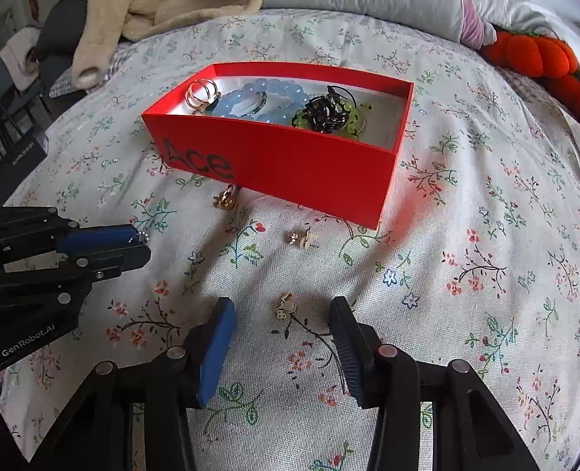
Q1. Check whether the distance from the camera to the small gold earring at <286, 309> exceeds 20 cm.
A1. nope

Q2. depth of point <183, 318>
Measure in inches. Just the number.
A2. 4.9

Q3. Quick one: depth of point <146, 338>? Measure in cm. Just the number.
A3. 11.7

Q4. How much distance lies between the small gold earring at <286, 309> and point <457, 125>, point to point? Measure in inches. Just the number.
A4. 9.7

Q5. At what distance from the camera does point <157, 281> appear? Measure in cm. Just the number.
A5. 13.9

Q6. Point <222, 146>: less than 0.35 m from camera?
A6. yep

